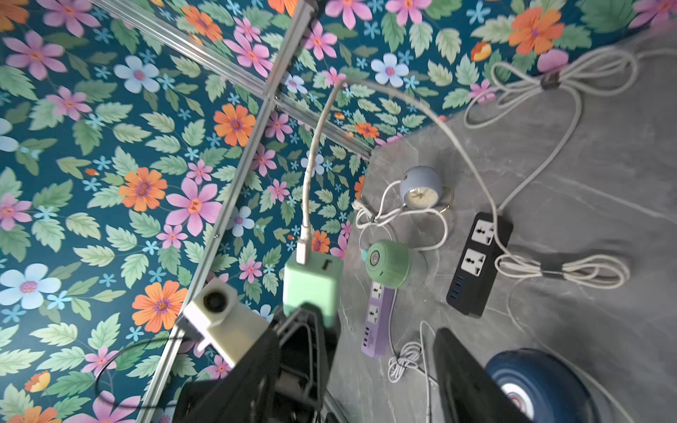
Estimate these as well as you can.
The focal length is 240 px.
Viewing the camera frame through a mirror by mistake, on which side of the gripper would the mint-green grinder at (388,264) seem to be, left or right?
left
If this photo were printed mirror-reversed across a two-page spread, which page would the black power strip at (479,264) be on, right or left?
left
